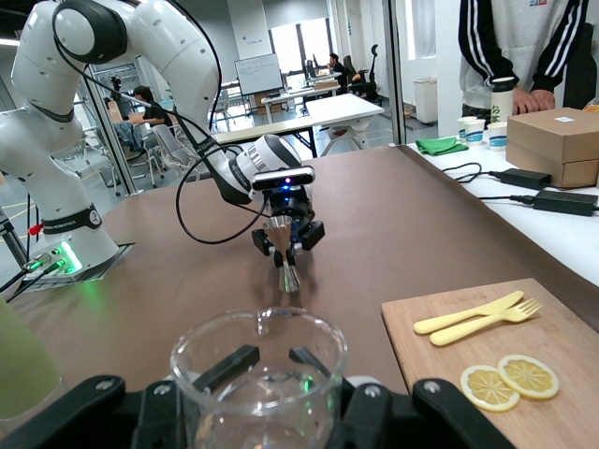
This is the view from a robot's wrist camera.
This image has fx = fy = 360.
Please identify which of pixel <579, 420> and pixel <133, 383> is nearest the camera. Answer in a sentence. Between pixel <579, 420> and pixel <133, 383>, the one more in the foreground is pixel <579, 420>.
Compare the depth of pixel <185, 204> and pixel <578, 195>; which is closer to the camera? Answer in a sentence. Of pixel <185, 204> and pixel <578, 195>, the camera is closer to pixel <578, 195>.
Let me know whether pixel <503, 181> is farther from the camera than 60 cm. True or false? True.
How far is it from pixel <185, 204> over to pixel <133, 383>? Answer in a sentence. The distance of pixel <185, 204> from pixel <133, 383> is about 83.0 cm.
